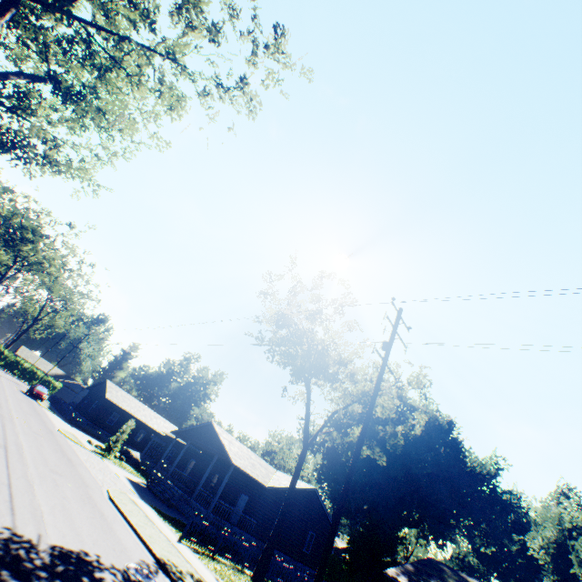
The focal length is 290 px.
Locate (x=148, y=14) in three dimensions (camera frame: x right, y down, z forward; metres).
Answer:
(-5.81, -11.31, 11.88)

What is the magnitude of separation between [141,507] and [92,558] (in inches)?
390

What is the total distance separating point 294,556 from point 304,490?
5.12 meters

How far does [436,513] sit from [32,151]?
56285 millimetres

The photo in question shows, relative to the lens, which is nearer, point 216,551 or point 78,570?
point 78,570

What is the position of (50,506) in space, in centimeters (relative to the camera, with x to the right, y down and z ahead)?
(-769, 691, 930)

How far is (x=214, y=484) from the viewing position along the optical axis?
31938 millimetres

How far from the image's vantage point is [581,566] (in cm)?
3475

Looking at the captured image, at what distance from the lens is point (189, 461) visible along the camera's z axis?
3347 cm

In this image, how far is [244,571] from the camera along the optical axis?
1648 cm

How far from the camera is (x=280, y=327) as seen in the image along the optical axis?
2480 cm

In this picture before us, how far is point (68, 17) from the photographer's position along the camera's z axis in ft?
35.9

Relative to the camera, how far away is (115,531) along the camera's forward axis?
10656mm

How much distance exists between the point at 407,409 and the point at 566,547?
81.5ft

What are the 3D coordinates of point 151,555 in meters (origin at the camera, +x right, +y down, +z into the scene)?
(-5.09, 9.64, 10.62)

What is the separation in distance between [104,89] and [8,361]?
67436 millimetres

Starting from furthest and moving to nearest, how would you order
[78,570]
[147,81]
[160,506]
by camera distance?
1. [160,506]
2. [147,81]
3. [78,570]

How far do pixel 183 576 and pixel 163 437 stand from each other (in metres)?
34.4

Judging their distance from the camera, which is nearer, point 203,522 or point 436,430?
point 203,522

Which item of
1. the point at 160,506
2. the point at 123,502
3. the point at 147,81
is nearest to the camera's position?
the point at 147,81

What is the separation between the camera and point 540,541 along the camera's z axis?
38344 mm

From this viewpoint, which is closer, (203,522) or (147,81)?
(147,81)

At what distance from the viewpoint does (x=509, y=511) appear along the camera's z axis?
3694 centimetres
